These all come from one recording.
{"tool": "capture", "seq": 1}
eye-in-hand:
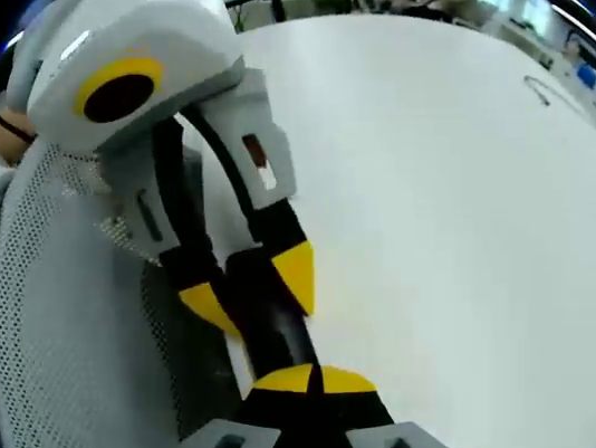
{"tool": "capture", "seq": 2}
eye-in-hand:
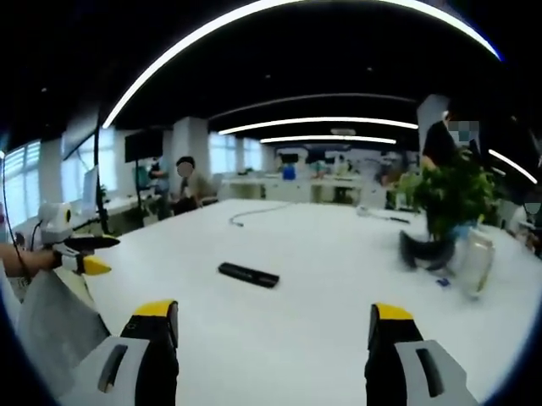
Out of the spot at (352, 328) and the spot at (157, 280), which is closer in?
The closer one is the spot at (352, 328).
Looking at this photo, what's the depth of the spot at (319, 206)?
105.6cm, roughly.
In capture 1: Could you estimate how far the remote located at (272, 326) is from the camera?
Estimated at 12.9cm.
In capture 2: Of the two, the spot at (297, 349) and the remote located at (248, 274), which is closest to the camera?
That's the spot at (297, 349).
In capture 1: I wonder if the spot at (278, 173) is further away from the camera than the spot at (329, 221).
no
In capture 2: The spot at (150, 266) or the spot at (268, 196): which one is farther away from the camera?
I think the spot at (268, 196).
